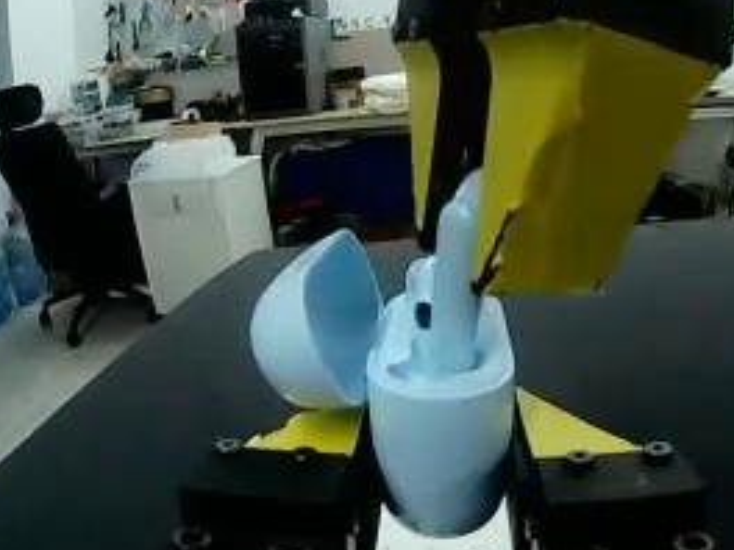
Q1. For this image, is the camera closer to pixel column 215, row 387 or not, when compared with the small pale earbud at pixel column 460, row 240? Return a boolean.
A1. false

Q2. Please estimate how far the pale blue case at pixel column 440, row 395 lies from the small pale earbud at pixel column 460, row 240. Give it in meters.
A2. The direct distance between the pale blue case at pixel column 440, row 395 and the small pale earbud at pixel column 460, row 240 works out to 0.022 meters.

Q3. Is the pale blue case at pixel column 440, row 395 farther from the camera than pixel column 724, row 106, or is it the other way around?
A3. Comparing pixel column 724, row 106 and the pale blue case at pixel column 440, row 395, the more distant object is pixel column 724, row 106.

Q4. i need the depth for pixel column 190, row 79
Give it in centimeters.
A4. Pixel column 190, row 79 appears at a camera distance of 324.3 centimeters.

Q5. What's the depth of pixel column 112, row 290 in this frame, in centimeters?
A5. Pixel column 112, row 290 lies at roughly 249.2 centimeters from the camera.

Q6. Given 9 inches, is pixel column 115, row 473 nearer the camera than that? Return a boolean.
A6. false

